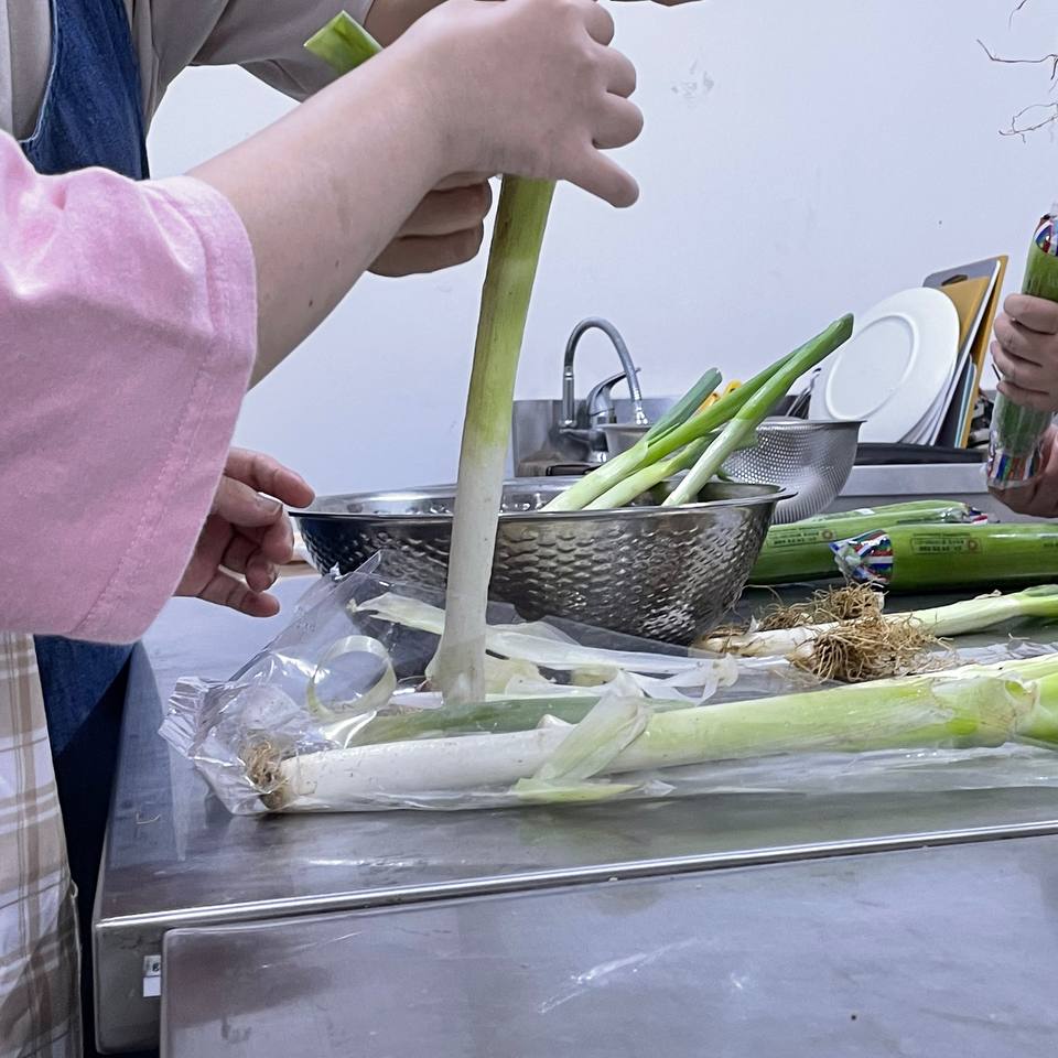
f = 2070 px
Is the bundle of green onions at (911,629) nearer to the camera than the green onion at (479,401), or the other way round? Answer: Of the two, the green onion at (479,401) and the bundle of green onions at (911,629), the one nearest the camera is the green onion.
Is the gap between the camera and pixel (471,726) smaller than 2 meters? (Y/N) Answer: Y
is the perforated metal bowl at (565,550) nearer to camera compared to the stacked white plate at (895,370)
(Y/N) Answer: Y
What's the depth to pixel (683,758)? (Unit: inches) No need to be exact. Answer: Pixel (683,758) has a depth from the camera of 43 inches.
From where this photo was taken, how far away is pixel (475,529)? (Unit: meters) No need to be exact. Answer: The camera is separated from pixel (475,529) by 1.15 meters.
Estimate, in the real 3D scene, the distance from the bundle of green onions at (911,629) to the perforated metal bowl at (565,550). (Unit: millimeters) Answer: As the crow flies, the bundle of green onions at (911,629) to the perforated metal bowl at (565,550) is 234 millimeters.
